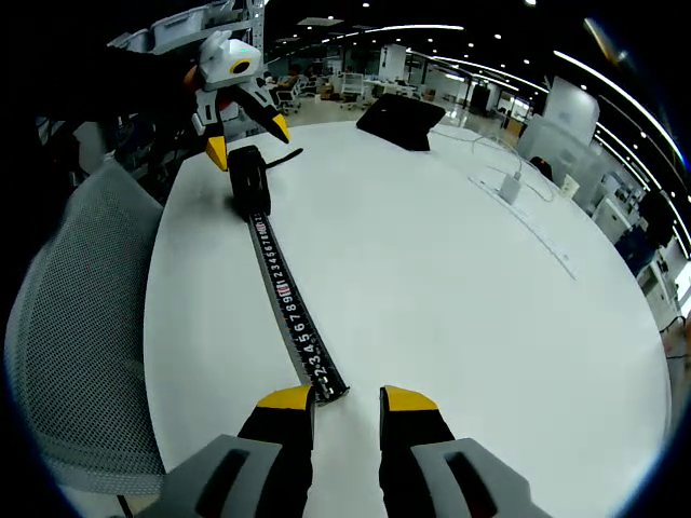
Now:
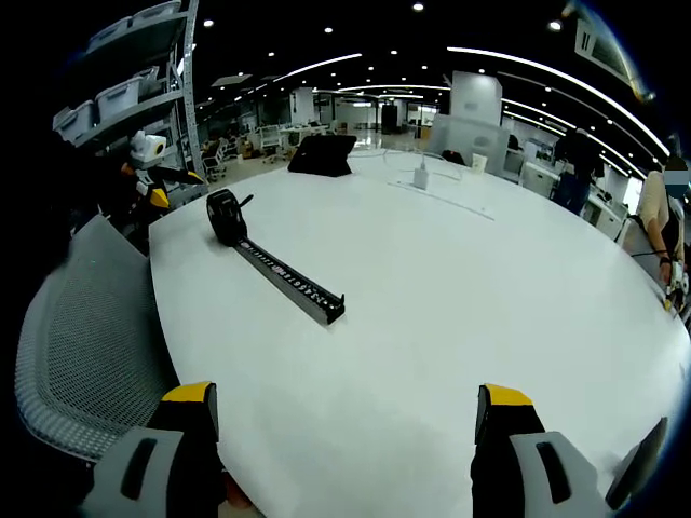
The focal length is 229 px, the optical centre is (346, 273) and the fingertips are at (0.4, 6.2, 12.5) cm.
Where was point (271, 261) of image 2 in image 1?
[277, 263]
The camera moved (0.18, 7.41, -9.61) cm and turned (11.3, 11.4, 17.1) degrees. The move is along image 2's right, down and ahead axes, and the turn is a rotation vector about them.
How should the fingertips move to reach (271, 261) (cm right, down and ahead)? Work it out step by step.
In image 1: (277, 263)
Lens distortion: small
Without the rotation = (277, 263) rotated by (-11.3, -11.4, -17.1) degrees = (229, 339)
Parallax in y = 339 − 261 = 78 px
Pixels from centre = 339 − 273 = 66 px
Depth = (focal length × move down − pixels from centre × move ahead) ÷ parallax = (229 × 7.41 − 66 × (-9.61)) ÷ 78 = (1696.89 − (-634.26)) ÷ 78 = 2331.15 ÷ 78 = 29.9 cm
Right of the camera ≈ -10.2 cm
Down from the camera ≈ -1.7 cm
From the fingertips = (right, down, depth) − fingertips = (-10.2, -1.7, 29.9) − (0.4, 6.2, 12.5) = (-10.6, -7.9, 17.4) cm
Between the fingers? no
